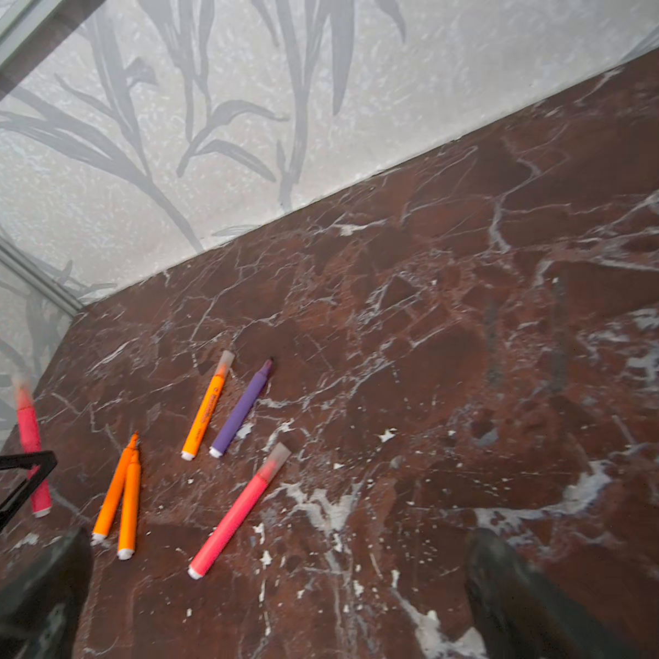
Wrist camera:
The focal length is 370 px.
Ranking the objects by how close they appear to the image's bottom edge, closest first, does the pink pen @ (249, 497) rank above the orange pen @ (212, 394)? yes
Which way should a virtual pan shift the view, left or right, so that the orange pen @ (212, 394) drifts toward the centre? left
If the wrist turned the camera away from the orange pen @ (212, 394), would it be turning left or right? right
